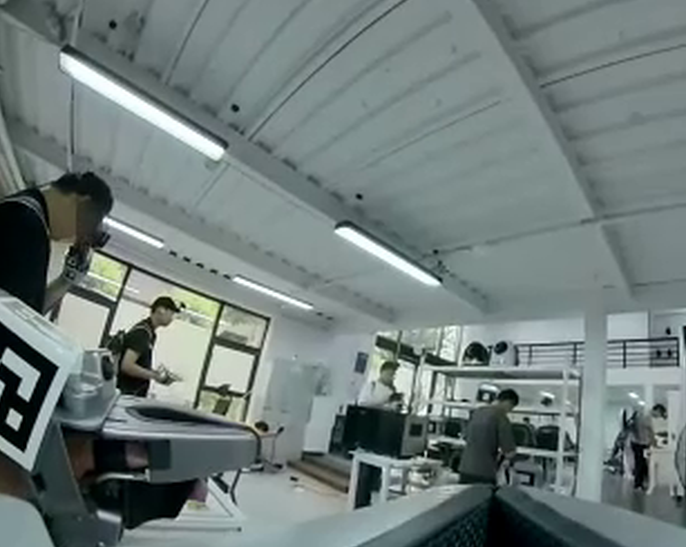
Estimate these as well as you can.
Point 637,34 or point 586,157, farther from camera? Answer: point 586,157
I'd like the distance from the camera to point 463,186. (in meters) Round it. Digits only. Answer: 2.5
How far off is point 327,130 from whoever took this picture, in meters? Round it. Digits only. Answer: 2.4
